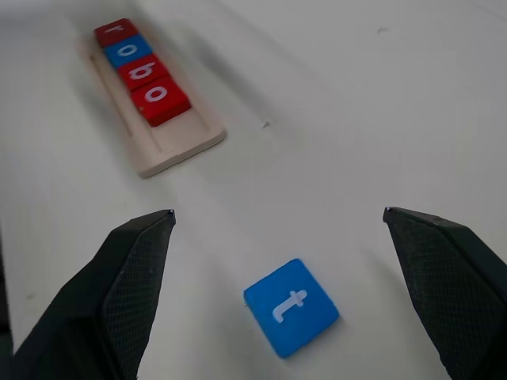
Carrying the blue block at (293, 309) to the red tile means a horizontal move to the left in the frame.
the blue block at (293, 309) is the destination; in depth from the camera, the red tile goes closer
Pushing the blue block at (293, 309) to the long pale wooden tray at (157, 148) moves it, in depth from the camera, farther
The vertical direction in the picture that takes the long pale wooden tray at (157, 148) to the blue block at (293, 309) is down.
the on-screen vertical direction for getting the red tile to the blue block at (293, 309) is down
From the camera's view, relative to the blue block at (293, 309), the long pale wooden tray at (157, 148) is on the left.
